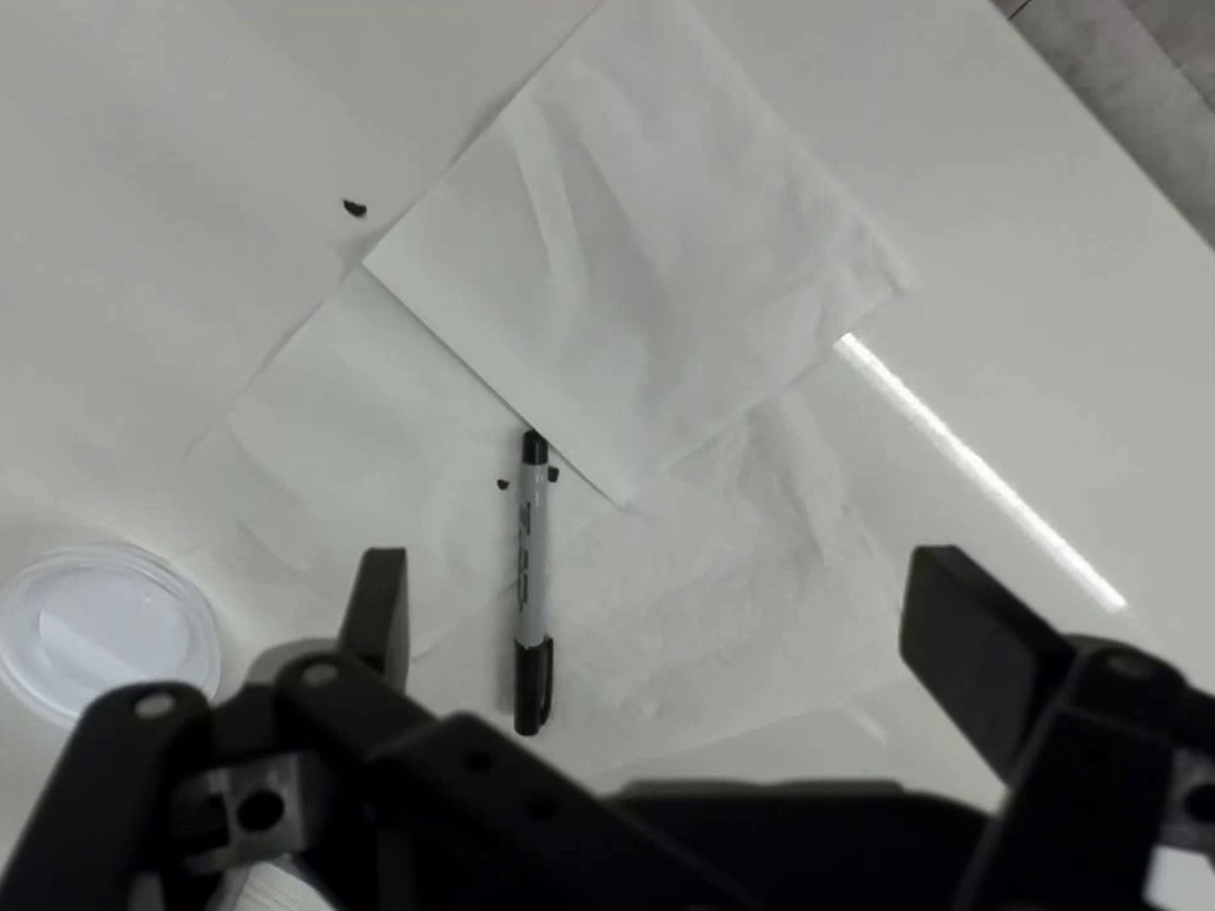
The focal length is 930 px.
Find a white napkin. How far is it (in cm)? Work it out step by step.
Location: (634, 257)
Endpoints: (503, 112), (785, 384)
Size in pixels = √((785 − 503)² + (384 − 112)²) = 392 px
Real size ≈ 12.4 cm
Distance from the camera = focal length × real size / size in pixels = 930 × 12.4 / 392 = 29.4 cm
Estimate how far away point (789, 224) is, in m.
0.28
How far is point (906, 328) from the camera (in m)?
0.29
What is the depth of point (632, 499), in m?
0.33
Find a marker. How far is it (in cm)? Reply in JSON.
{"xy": [533, 647], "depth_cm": 36.4}
